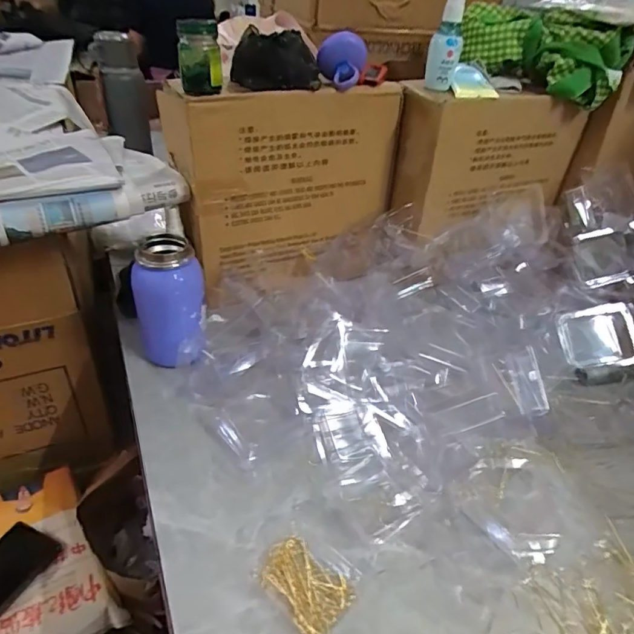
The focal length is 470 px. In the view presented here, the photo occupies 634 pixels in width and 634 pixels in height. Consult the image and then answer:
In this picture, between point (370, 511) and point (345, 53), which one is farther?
point (345, 53)

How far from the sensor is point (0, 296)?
23.37 inches

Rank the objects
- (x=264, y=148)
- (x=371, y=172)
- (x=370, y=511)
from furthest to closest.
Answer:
(x=371, y=172)
(x=264, y=148)
(x=370, y=511)

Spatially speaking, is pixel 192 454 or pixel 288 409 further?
pixel 288 409

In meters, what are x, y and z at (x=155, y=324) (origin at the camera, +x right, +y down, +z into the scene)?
(-0.179, 0.008, 0.523)

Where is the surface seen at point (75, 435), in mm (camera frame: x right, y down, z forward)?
(-393, 194, 768)

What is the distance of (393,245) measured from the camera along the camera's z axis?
0.661m

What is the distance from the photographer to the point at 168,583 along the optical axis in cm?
36.3

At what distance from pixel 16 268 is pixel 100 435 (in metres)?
0.324

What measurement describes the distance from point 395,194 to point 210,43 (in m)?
0.303

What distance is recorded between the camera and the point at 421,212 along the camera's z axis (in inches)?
24.93

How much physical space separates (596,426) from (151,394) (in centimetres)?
48.1

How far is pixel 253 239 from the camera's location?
0.627m

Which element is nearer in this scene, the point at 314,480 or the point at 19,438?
the point at 314,480

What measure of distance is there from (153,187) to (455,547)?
0.488m

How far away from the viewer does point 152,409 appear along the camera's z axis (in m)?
0.501

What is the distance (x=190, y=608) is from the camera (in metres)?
0.347

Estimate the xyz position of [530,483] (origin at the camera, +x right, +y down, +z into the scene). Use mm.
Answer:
(204, 158, 450)

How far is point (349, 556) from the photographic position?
1.270 ft

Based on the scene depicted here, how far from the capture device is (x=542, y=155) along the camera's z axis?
27.50 inches

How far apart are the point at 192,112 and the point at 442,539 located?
0.485m

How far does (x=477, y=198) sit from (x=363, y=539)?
497mm

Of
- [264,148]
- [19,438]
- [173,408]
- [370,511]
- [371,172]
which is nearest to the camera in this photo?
[370,511]
